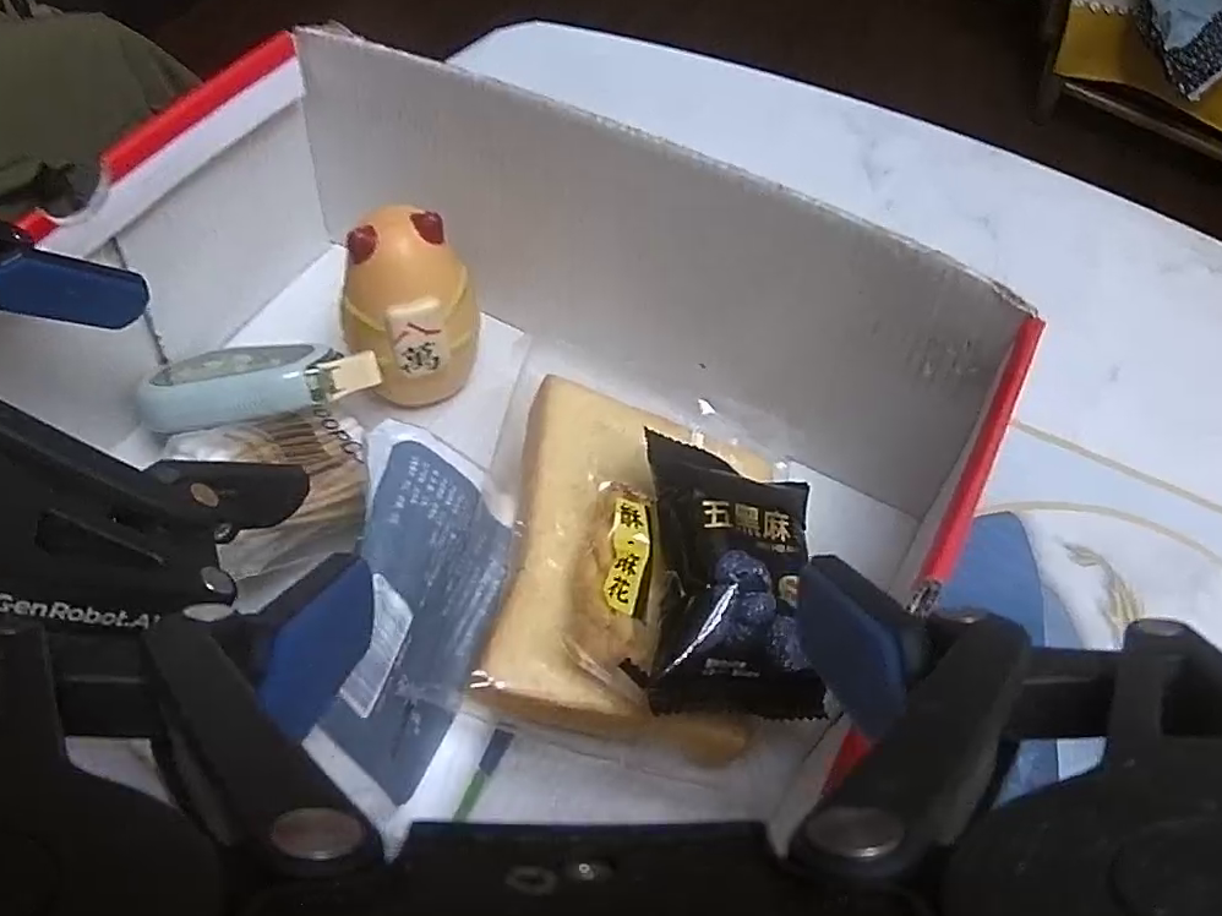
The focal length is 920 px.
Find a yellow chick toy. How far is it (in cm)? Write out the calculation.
Location: (413, 305)
Edge pixels: (339, 306), (479, 306)
Size in pixels = 479 - 339 = 140 px
Actual size ≈ 4.9 cm
Distance from the camera = focal length × actual size / size in pixels = 920 × 4.9 / 140 = 32.2 cm
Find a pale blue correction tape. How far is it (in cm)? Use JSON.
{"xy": [230, 385], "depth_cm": 29.3}
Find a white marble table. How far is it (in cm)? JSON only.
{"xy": [1158, 328], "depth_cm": 37.8}
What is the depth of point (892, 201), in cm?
43.1
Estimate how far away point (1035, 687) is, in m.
0.083
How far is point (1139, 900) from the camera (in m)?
0.043
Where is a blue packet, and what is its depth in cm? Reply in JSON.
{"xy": [426, 550], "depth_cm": 24.1}
